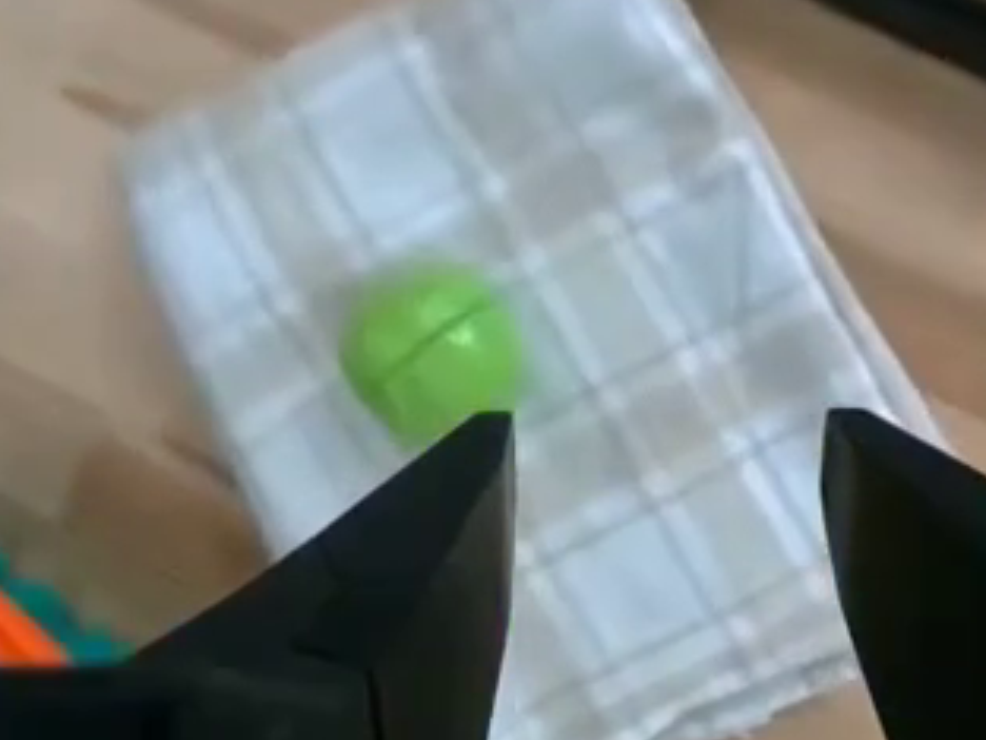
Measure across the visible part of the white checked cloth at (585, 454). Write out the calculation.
Real span ≈ 25.3 cm
Endpoints: (353, 24), (735, 730)
Apparent span = √((735 - 353)² + (730 - 24)²) = 803 px
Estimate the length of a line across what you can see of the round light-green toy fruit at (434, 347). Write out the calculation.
Real span ≈ 5.0 cm
Endpoints: (350, 385), (509, 315)
Apparent span = √((509 - 350)² + (385 - 315)²) = 174 px
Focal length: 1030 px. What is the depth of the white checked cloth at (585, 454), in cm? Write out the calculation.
Depth = focal length × real span / apparent span = 1030 × 25.3 / 803 = 32.5 cm
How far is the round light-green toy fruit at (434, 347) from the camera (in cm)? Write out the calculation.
Depth = focal length × real span / apparent span = 1030 × 5.0 / 174 = 29.6 cm
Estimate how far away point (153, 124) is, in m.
0.329
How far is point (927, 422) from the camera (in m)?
0.316
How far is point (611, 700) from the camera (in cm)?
31.1
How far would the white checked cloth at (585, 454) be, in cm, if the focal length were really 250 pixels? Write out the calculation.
Depth = focal length × real span / apparent span = 250 × 25.3 / 803 = 7.9 cm
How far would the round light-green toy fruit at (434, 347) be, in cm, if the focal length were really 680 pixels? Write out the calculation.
Depth = focal length × real span / apparent span = 680 × 5.0 / 174 = 19.5 cm
